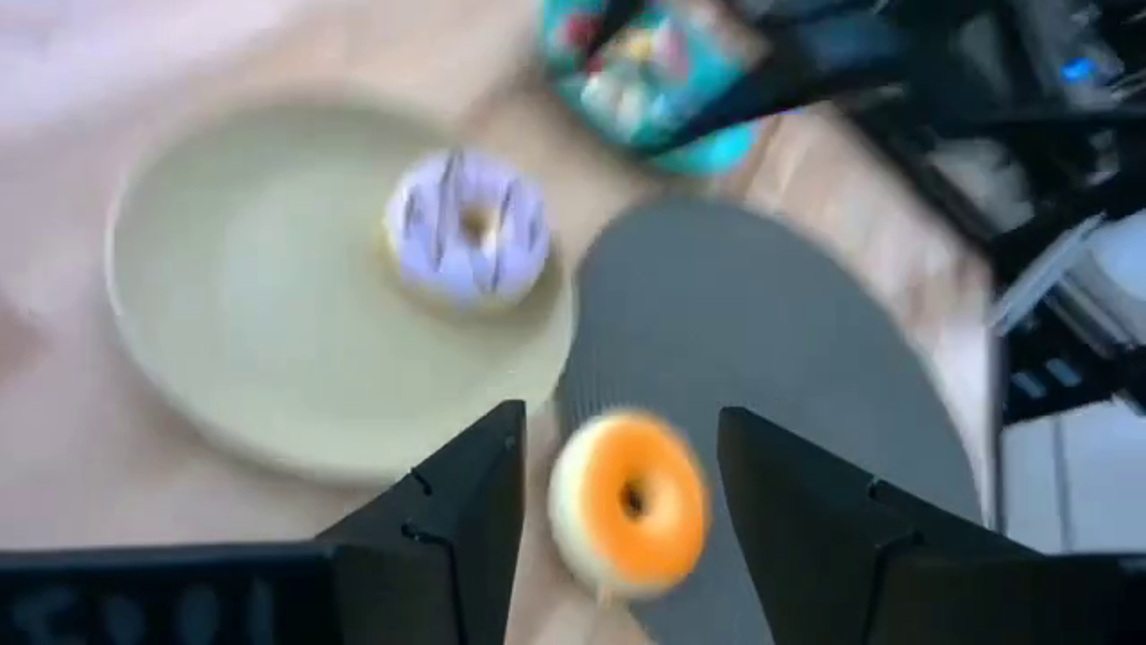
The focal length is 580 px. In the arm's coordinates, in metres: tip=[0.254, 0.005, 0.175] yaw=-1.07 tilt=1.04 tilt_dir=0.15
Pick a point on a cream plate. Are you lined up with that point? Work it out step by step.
Cream plate: pixel (235, 341)
Spot straight below the gripper: (386, 583)
Gap right in the image ≈ -0.081 m
Gap up in the image ≈ 0.087 m
Image right, in the arm's axes = (cos(yaw), sin(yaw)) = (cos(-1.07), sin(-1.07)) = (0.480, -0.877)
Image up, in the arm's axes = (-sin(yaw), cos(yaw)) = (0.877, 0.480)
Move = gap right * image right + gap up * image up = -0.081 * (0.480, -0.877) + 0.087 * (0.877, 0.480) = (0.037, 0.113) m
New position = tip + move = (0.254, 0.005) + (0.037, 0.113) = (0.291, 0.118) m
Distance to move = sqrt(0.037^2 + 0.113^2) = 0.119 m
Lined up (within 0.02 m)? 0.119 >= 0.02, so no
